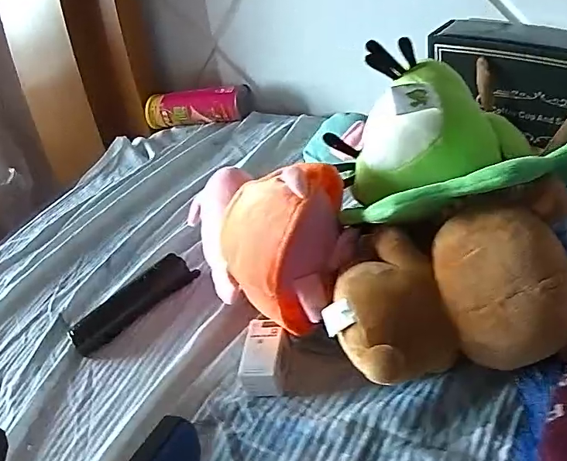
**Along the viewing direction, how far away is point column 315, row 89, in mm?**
816 mm

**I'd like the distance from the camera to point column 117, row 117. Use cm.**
98.9 cm

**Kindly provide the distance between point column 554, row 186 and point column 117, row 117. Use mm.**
918 mm

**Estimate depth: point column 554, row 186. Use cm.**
29.6 cm

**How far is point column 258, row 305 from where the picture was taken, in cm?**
39.6 cm

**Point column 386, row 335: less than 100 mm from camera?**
No

